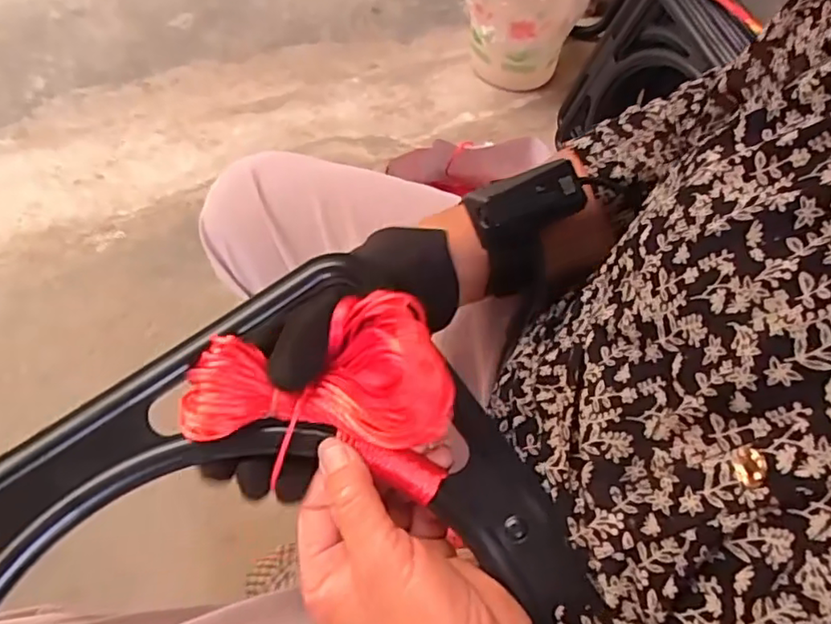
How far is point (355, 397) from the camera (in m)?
0.247
